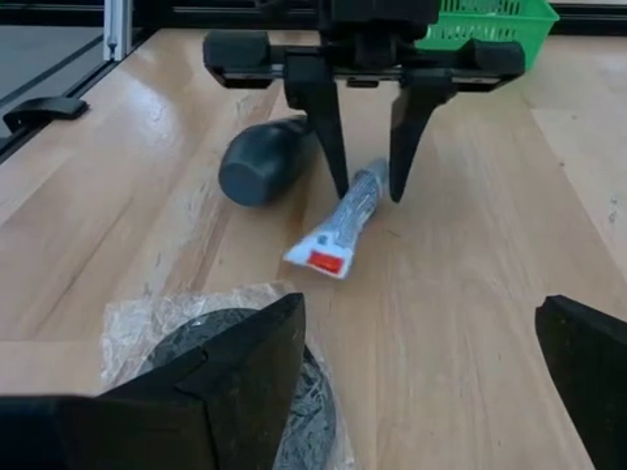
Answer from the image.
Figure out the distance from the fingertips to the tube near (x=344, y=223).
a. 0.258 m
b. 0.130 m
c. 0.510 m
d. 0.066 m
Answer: b. 0.130 m
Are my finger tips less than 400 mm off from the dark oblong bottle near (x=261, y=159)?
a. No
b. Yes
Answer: b. Yes
